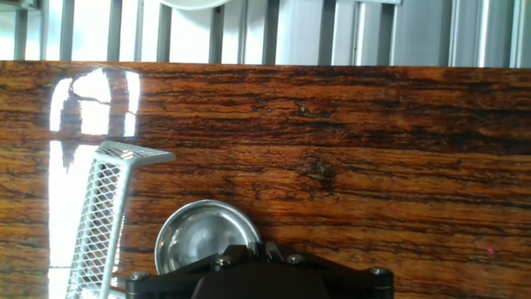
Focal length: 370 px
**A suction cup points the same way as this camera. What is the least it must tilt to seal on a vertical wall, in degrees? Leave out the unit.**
81

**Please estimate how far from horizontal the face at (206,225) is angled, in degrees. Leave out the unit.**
3

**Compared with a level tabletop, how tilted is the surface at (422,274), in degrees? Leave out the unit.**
0

